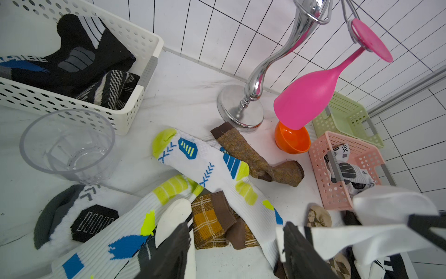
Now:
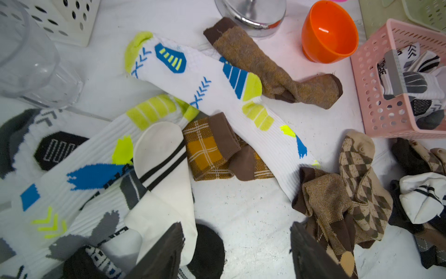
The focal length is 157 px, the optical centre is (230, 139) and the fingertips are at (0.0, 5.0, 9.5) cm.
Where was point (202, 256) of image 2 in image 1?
out of view
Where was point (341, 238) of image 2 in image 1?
out of view
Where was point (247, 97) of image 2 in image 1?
[239, 177]
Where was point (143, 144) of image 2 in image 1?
[164, 217]
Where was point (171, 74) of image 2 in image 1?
[186, 160]
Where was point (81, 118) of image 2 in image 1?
[113, 193]
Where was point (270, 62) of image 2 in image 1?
[255, 154]
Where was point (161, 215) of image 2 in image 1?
out of view
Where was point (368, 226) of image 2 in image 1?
out of view
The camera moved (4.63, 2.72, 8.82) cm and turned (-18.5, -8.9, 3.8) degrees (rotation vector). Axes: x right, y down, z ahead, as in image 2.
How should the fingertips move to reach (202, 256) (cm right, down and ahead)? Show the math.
Match in image 1: out of view, so can't triangulate
Depth ≈ 19.6 cm
Right of the camera ≈ -3.5 cm
Down from the camera ≈ 13.6 cm
Offset = (right, down, depth) - fingertips = (-3.5, 13.6, 19.6) - (0.0, 5.0, 9.5) = (-3.5, 8.6, 10.1) cm
Between the fingers? no
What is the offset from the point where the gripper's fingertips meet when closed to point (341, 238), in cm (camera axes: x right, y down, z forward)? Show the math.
Match in image 1: out of view, so can't triangulate
Depth ≈ 22.1 cm
Right of the camera ≈ 15.5 cm
Down from the camera ≈ 13.1 cm
Offset = (right, down, depth) - fingertips = (15.5, 13.1, 22.1) - (0.0, 5.0, 9.5) = (15.5, 8.1, 12.6) cm
Between the fingers? no
